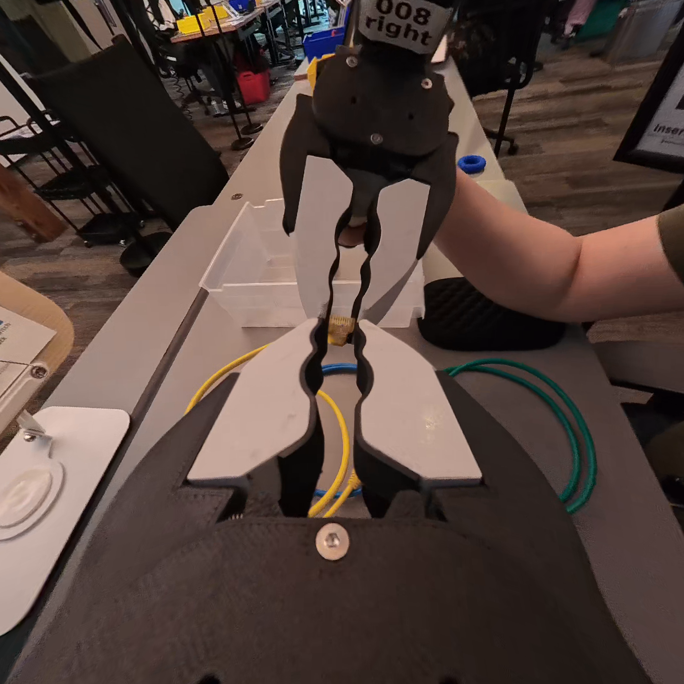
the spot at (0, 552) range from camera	0.309 metres
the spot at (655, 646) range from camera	0.211 metres
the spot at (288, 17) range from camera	4.656 metres
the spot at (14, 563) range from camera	0.302 metres
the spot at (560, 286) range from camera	0.335 metres
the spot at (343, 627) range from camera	0.041 metres
